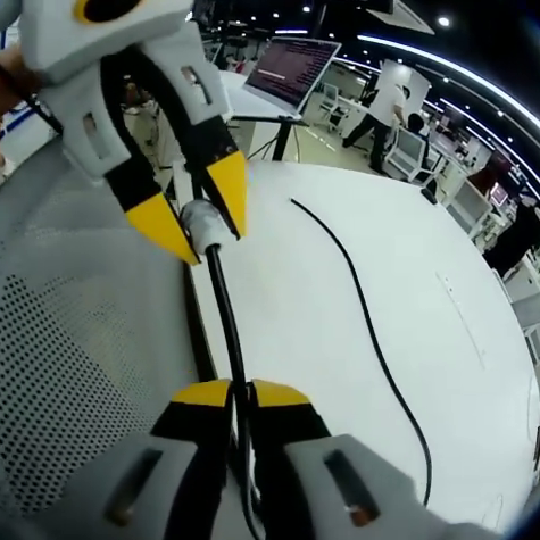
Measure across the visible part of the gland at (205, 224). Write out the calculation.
True size ~ 2.1 cm
Endpoints: (188, 235), (222, 215)
Apparent size = sqrt((222 - 188)**2 + (235 - 215)**2) = 39 px
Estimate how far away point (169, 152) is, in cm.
168.1
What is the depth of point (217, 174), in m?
0.110
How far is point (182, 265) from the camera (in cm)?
34.7
